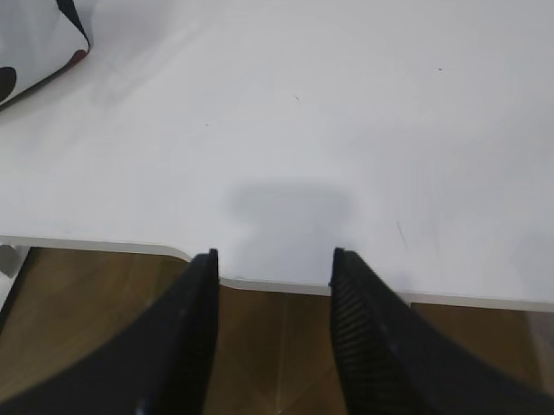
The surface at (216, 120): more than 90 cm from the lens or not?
no
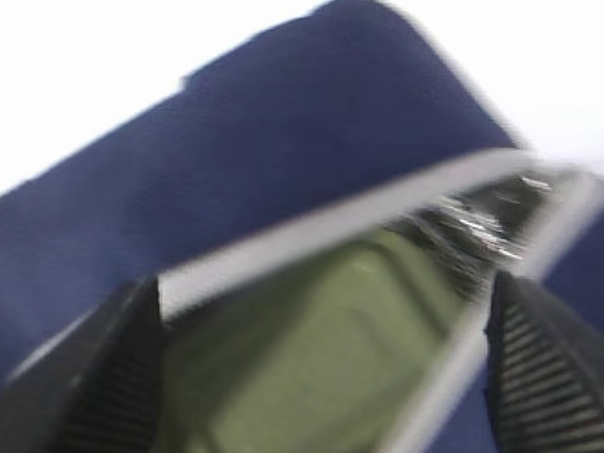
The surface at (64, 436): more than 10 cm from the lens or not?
no
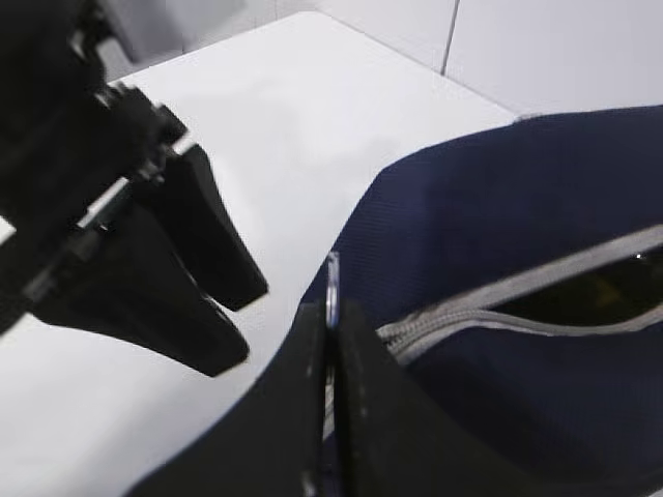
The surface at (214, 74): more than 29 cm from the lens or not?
yes
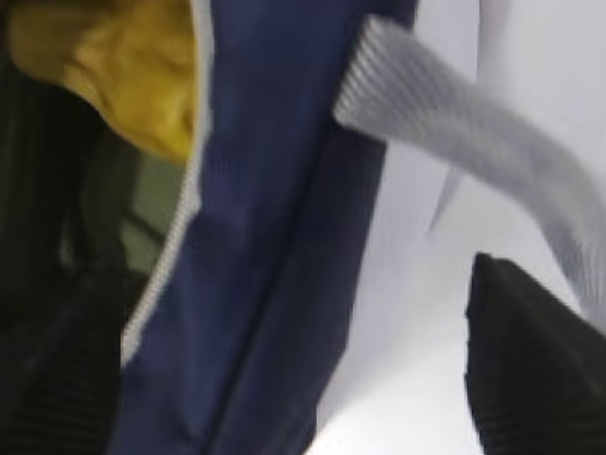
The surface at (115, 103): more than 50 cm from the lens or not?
no
